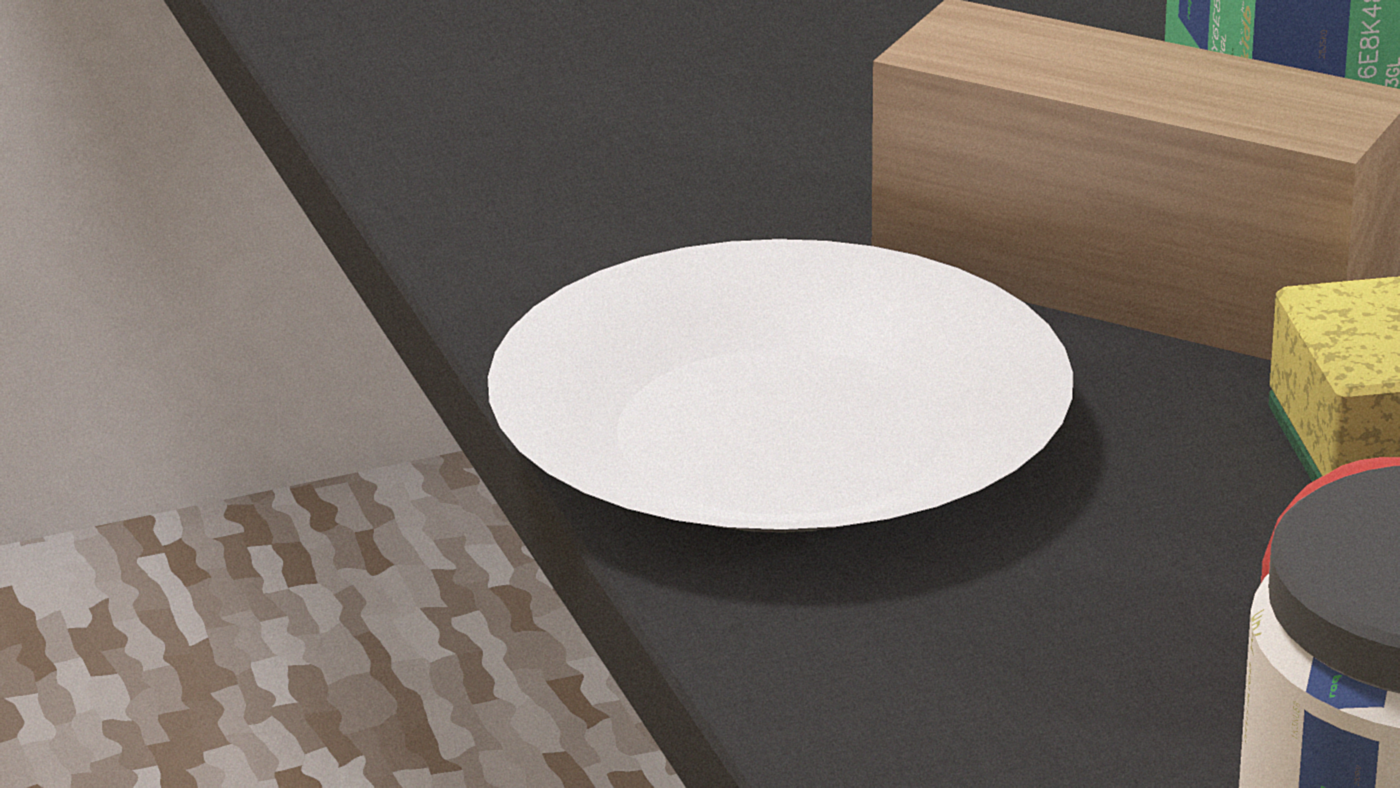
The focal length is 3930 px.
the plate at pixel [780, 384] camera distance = 46.0 in
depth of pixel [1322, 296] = 44.7 in
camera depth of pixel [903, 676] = 41.0 in
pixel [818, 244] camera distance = 47.5 in
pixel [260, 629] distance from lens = 90.8 in
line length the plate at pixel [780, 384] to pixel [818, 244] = 2.3 in
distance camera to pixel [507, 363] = 45.1 in
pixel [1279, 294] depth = 44.9 in
